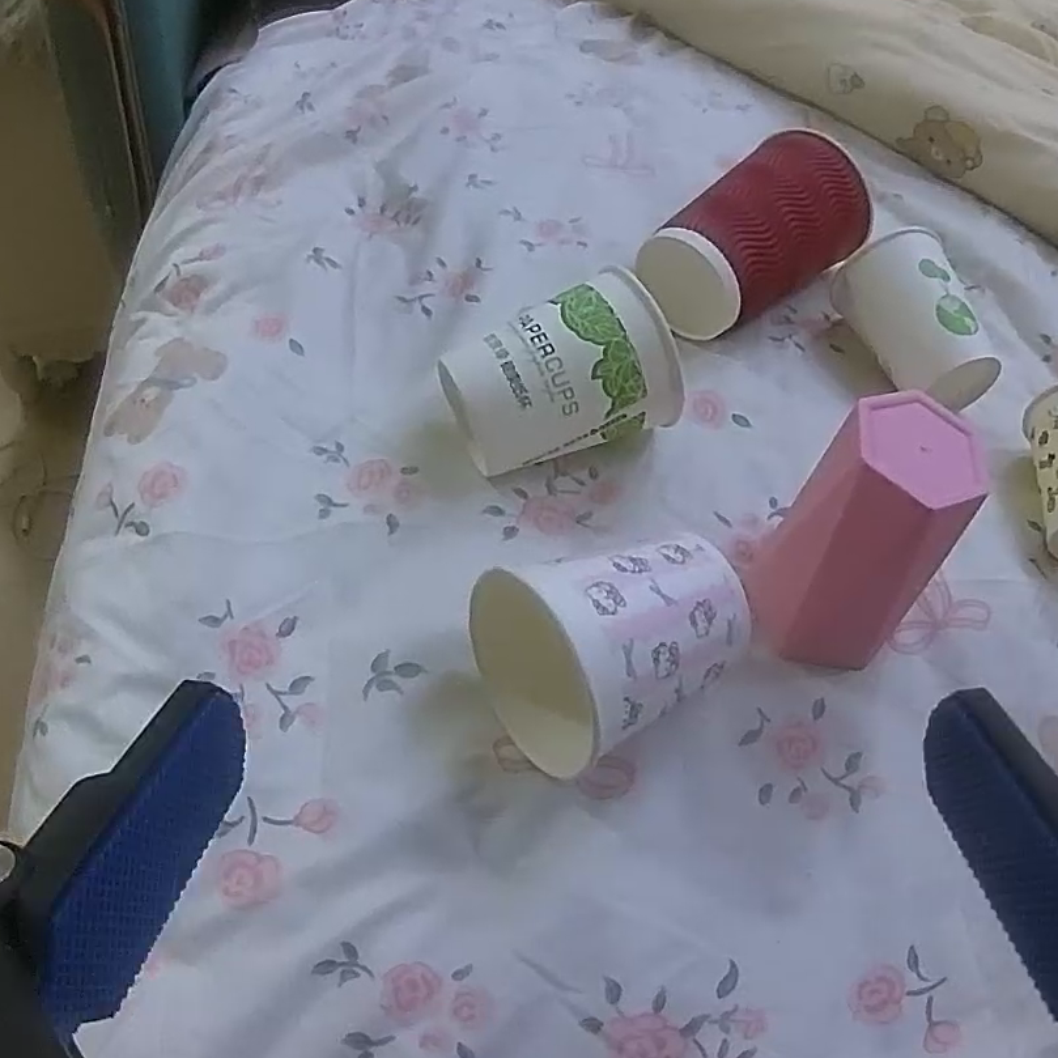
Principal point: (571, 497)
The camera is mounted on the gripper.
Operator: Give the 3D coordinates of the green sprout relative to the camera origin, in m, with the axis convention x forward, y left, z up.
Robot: [0.367, -0.165, 0.071]
